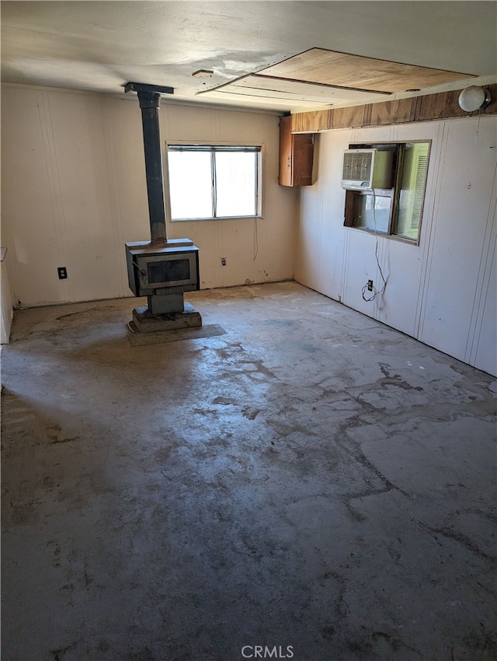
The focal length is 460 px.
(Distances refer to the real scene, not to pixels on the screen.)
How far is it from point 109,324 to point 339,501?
11.6 ft

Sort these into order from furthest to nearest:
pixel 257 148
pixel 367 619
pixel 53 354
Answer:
pixel 257 148 > pixel 53 354 > pixel 367 619

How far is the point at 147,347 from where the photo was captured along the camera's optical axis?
15.0ft

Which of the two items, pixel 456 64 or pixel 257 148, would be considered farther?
pixel 257 148

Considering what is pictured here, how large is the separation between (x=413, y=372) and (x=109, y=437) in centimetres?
264

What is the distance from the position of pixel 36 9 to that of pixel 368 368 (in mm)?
3424

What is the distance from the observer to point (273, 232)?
6.82 meters

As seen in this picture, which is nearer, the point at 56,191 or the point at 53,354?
the point at 53,354

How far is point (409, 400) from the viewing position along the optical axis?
359 centimetres

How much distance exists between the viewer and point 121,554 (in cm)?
218

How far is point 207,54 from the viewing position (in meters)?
2.83

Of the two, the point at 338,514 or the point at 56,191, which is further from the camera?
the point at 56,191

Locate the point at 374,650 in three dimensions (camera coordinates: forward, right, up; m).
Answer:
(1.78, 0.49, -1.25)

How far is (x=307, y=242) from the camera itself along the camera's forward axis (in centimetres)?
667

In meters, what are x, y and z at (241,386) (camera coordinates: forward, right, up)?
(3.79, -0.06, -0.47)

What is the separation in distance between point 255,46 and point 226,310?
3483 mm

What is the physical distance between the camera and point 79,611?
1.91 metres

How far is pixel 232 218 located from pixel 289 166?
106 centimetres

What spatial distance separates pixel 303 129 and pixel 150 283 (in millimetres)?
2925

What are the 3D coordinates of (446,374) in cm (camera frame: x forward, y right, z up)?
(404, 176, -39)

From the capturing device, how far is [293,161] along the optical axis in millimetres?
6117

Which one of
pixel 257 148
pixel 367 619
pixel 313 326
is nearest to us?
pixel 367 619

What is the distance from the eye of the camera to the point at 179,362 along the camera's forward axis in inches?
166
